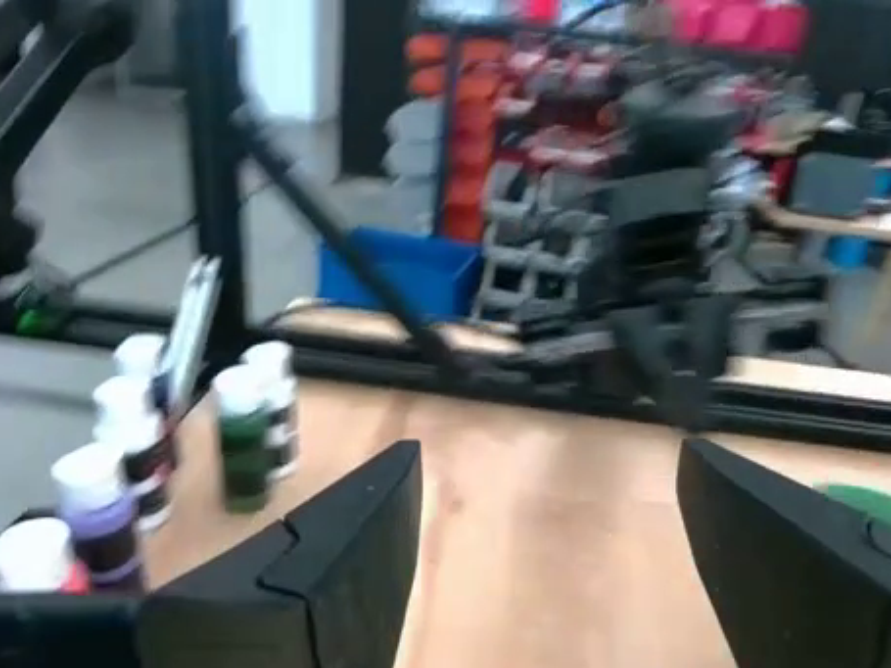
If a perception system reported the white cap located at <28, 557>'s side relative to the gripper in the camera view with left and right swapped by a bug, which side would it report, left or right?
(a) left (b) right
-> b
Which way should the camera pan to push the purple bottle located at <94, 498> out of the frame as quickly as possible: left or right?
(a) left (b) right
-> b
